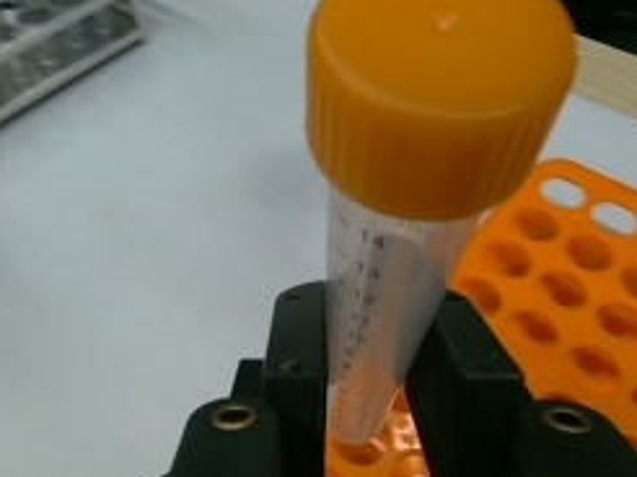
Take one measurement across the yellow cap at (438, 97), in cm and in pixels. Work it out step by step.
Physical span ≈ 1.9 cm
Edge pixels: (309, 97), (563, 97)
Span in the image = 563 - 309 = 254 px
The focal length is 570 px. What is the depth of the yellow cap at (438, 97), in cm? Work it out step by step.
Depth = focal length * physical span / span in the image = 570 * 1.9 / 254 = 4.3 cm
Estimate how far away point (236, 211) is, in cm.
29.3
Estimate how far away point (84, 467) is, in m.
0.22
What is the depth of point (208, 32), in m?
0.39
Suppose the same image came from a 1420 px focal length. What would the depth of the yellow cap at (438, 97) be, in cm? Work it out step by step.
Depth = focal length * physical span / span in the image = 1420 * 1.9 / 254 = 10.6 cm
